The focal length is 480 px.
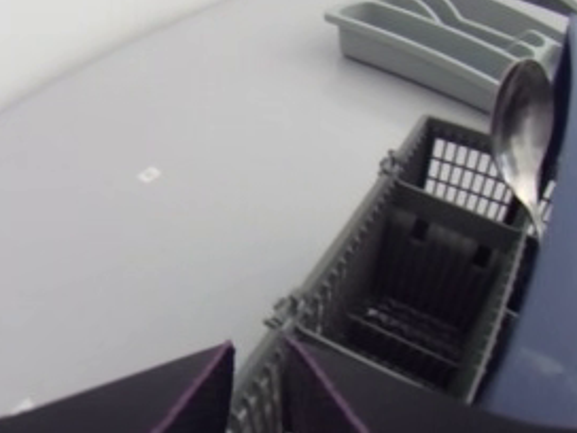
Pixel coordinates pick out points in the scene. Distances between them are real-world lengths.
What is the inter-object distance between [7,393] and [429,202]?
28.5cm

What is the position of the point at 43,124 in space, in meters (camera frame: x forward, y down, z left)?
(0.484, -0.107, 0.273)

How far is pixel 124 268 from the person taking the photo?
13.43 inches

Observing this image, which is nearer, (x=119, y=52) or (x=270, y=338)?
(x=270, y=338)

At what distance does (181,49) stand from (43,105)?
194 millimetres

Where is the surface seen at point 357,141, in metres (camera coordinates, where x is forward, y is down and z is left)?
(0.452, -0.072, -0.066)

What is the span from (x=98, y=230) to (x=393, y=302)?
0.784 feet

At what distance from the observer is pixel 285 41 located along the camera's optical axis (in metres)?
0.612

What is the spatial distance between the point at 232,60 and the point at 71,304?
0.373 metres

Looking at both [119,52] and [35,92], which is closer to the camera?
[35,92]

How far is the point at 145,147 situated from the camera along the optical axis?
44.7 cm

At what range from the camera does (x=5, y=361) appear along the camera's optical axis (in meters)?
0.279

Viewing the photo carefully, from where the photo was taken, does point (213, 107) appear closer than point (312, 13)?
Yes

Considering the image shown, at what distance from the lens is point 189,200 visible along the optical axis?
39.2 cm

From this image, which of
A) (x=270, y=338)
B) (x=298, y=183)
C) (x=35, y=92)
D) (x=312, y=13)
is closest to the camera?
(x=270, y=338)

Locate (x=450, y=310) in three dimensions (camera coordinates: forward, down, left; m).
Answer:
(0.258, 0.052, -0.092)

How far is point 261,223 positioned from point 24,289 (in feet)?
0.633

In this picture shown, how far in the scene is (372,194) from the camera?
0.225m

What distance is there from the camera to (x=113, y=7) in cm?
59.4

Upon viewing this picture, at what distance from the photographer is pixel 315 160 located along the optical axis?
1.407 ft

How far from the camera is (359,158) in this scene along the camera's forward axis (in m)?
0.433

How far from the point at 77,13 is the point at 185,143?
0.940 ft

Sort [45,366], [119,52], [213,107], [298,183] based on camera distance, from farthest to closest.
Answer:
[119,52] → [213,107] → [298,183] → [45,366]
